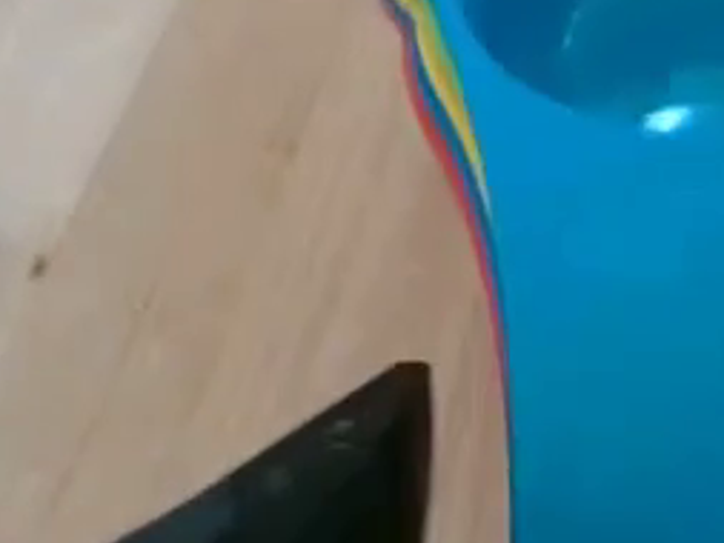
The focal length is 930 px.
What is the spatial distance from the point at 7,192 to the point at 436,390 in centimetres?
11.3

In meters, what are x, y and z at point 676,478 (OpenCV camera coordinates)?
(0.028, 0.019, 0.080)

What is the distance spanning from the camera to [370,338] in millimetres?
170

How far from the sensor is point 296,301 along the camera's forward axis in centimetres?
17.9

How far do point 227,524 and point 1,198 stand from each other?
0.167m

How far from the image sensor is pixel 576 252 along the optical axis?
0.090m

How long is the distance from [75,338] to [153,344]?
17 mm

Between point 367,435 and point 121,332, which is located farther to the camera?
point 121,332

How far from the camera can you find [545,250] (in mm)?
92

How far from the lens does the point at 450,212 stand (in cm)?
17.7

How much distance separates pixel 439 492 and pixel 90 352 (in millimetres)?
77

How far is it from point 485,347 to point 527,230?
0.231ft

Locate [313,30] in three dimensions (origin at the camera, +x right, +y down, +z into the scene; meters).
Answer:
(-0.010, -0.055, 0.214)

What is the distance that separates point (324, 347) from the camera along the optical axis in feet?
0.565

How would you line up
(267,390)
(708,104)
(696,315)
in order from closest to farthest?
(696,315) < (708,104) < (267,390)

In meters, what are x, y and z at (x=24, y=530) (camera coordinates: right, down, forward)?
(-0.057, 0.045, 0.175)

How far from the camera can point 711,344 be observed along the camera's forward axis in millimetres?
82

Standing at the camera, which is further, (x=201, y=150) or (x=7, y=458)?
(x=201, y=150)

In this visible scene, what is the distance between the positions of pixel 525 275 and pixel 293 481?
0.031 meters

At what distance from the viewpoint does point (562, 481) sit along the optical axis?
0.085m

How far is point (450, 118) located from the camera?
0.108m

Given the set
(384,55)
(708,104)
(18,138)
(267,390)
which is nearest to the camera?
(708,104)

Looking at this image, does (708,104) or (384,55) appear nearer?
(708,104)
